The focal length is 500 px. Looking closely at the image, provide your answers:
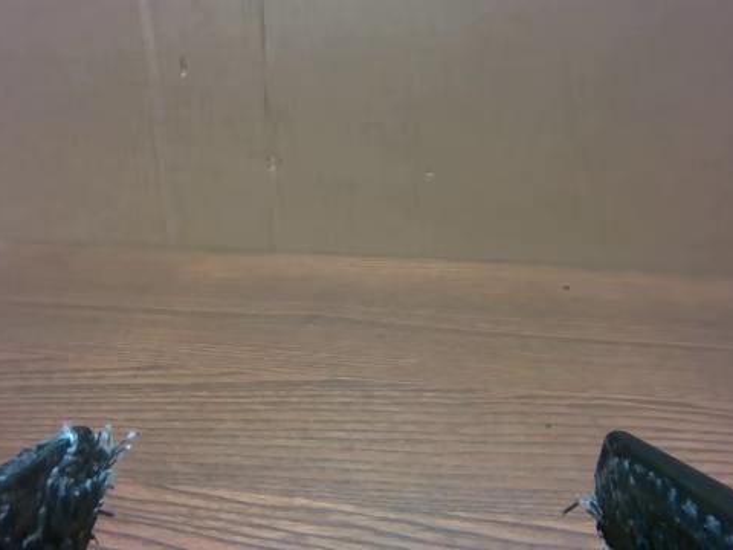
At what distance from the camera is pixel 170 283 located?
562 millimetres

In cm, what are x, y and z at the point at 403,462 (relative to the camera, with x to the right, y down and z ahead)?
(2.5, 12.4, 33.0)

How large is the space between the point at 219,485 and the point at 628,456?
28.2 cm

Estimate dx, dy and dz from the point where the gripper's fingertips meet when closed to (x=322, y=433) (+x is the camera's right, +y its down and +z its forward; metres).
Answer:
(-0.029, 0.078, 0.258)

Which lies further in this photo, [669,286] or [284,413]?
[669,286]

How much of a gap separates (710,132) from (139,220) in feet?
2.264

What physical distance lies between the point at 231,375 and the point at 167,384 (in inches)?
2.01

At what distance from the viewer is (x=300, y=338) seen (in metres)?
0.465

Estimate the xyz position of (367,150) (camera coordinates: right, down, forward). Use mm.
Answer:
(1, -147, 586)

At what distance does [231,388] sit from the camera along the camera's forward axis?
396 millimetres

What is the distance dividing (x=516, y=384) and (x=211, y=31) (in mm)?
489

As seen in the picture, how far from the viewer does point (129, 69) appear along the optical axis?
0.573m

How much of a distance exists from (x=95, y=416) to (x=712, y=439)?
448mm

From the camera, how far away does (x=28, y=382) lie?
399 millimetres

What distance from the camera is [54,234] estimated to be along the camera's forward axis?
67.2cm

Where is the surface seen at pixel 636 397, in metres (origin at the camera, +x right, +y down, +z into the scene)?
(0.212, 0.097, 0.392)

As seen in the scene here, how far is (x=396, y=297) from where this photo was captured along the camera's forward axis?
1.775ft

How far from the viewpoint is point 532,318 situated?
504 millimetres

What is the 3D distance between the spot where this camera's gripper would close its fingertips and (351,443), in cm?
26.3

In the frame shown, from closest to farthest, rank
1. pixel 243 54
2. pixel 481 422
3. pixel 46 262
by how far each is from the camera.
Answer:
pixel 481 422 → pixel 243 54 → pixel 46 262

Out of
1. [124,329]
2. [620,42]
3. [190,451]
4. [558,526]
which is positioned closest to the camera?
[558,526]

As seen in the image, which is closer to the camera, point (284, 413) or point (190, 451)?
point (190, 451)

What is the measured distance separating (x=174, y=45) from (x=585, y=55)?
0.452 metres

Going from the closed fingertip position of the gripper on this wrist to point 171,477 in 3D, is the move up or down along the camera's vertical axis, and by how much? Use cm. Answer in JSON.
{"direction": "down", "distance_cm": 9.6}

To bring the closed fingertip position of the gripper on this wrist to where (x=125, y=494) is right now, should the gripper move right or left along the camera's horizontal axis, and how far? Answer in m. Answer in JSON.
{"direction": "left", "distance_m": 0.147}

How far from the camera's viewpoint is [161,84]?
1.893 feet

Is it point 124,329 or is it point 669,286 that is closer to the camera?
point 124,329
